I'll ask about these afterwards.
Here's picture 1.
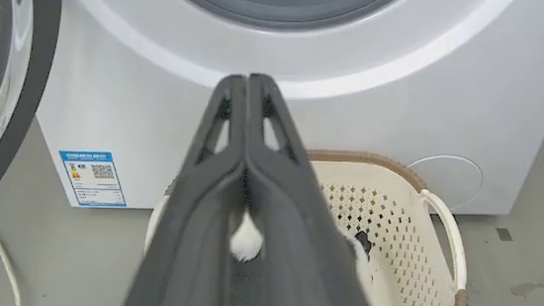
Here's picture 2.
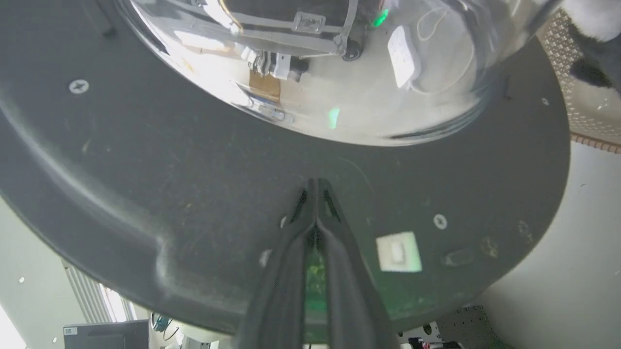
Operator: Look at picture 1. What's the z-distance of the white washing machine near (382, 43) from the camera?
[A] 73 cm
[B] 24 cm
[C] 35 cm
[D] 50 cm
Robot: [D]
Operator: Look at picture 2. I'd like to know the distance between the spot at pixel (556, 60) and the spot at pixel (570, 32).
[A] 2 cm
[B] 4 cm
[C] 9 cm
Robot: [B]
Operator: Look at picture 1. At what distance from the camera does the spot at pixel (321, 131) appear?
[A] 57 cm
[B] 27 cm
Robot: [A]
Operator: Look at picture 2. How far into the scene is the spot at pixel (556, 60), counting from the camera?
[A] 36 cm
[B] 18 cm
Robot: [A]
